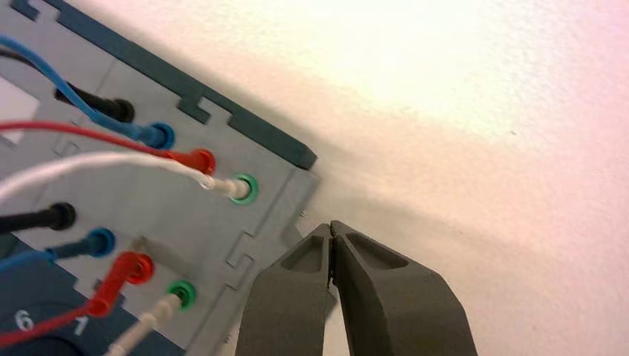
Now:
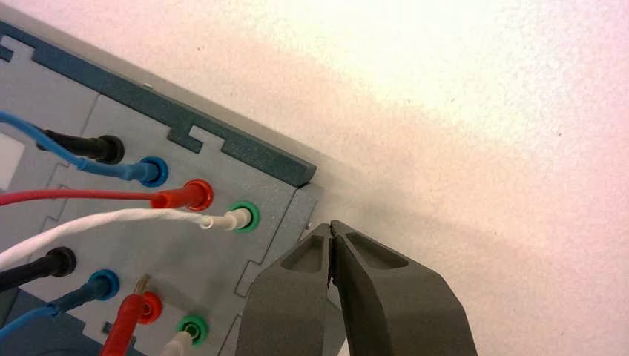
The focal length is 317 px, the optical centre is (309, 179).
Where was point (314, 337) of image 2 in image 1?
on the gripper
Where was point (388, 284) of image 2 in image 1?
on the gripper
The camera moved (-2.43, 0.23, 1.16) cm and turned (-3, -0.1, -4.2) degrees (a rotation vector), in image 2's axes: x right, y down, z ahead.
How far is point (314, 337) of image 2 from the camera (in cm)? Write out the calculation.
Same point in image 1: it moves with the camera, so can't triangulate
Estimated depth ≈ 6.9 cm
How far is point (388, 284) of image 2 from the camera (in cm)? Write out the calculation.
Same point in image 1: it moves with the camera, so can't triangulate
Estimated depth ≈ 8.0 cm
